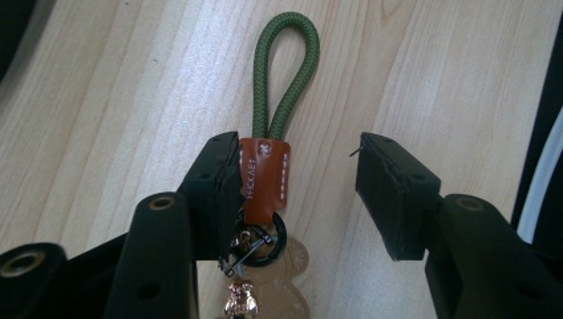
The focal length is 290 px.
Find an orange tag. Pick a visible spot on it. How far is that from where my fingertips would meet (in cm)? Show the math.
Where the fingertips would meet: pixel (294, 147), depth ~ 10.8 cm
Orange tag: pixel (264, 153), depth ~ 13.3 cm
Forward = object depth - fingertip depth = 13.3 - 10.8 = 2.5 cm
Right of the fingertips ~ -1.2 cm
Down from the fingertips ~ 0.2 cm
Straight-line distance = sqrt(forward**2 + right**2 + down**2) = sqrt(2.5**2 + (-1.2)**2 + 0.2**2) = 2.8 cm
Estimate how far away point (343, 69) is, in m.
0.152
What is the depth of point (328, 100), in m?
0.150
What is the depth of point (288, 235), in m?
0.145
